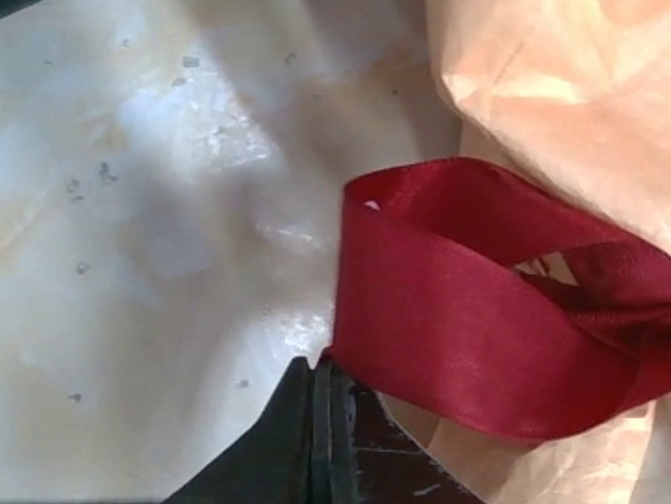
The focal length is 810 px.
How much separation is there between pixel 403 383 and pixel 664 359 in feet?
0.17

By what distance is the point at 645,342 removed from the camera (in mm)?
155

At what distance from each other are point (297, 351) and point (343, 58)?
0.217ft

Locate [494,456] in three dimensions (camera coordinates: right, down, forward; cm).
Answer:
(3.1, 4.0, 15.8)

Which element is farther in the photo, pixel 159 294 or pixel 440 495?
pixel 159 294

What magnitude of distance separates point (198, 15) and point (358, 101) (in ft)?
0.13

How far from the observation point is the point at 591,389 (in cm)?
15.2

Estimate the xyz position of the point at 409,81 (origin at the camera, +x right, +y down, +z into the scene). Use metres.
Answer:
(0.017, -0.040, 0.188)

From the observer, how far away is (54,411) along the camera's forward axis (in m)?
0.16

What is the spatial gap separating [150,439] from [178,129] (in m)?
0.07

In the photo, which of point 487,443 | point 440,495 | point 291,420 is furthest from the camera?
point 487,443

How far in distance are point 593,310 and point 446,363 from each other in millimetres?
33

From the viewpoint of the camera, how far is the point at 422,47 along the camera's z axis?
0.19 meters

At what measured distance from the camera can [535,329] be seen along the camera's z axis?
14.6cm

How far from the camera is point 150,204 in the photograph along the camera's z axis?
163 mm

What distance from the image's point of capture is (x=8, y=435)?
0.15m

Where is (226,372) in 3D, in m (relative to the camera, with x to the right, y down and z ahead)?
(-0.024, 0.026, 0.174)

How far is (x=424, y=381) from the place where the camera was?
0.14 meters

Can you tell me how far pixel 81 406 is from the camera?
0.16 metres

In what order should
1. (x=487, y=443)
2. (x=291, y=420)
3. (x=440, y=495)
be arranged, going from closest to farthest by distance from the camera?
(x=440, y=495) < (x=291, y=420) < (x=487, y=443)

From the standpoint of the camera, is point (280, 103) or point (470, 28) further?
point (280, 103)

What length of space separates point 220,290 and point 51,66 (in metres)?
0.06

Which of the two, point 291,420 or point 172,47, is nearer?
point 291,420
